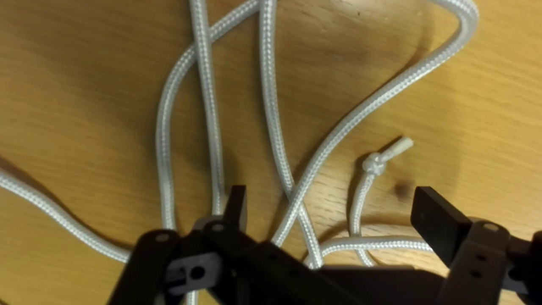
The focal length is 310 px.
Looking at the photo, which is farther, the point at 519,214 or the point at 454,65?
the point at 519,214

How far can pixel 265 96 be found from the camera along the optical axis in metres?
0.147

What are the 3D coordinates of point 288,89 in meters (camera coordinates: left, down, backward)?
(-0.008, -0.031, -0.149)

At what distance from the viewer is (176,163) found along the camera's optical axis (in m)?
0.160

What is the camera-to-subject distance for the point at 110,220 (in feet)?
0.561

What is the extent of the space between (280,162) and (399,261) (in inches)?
3.82

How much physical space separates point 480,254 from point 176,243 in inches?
3.74

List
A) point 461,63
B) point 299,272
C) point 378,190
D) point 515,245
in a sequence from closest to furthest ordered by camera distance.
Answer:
point 299,272
point 515,245
point 461,63
point 378,190

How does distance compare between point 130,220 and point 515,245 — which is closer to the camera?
point 515,245

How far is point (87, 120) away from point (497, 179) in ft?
0.699

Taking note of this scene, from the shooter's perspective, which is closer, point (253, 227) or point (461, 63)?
point (461, 63)

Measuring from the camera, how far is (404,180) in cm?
16.6

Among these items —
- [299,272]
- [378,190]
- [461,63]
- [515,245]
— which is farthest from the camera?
[378,190]

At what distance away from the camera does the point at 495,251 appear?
0.095 metres

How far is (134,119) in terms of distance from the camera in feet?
0.498

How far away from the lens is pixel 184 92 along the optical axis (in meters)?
0.148

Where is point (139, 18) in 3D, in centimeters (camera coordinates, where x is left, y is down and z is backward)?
(5.8, -6.0, -13.6)

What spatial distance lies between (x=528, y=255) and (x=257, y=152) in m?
0.116

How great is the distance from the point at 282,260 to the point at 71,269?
0.156 m

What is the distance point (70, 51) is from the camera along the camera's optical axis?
0.461ft

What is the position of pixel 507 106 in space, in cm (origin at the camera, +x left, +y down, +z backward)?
(-11.6, -2.3, -15.3)

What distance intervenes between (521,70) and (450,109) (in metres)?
0.035

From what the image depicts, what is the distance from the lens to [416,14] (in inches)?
5.43
